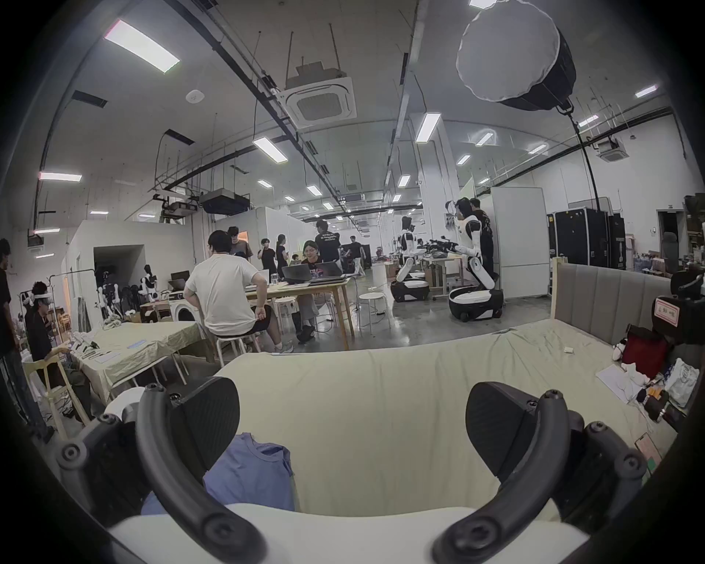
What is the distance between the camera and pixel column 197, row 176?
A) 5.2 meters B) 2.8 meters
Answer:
A
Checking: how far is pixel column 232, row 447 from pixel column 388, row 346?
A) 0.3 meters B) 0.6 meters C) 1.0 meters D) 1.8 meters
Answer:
D
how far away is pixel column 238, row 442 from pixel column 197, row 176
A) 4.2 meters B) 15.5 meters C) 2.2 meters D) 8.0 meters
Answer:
D
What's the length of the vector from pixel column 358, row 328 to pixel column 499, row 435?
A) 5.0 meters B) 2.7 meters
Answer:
B
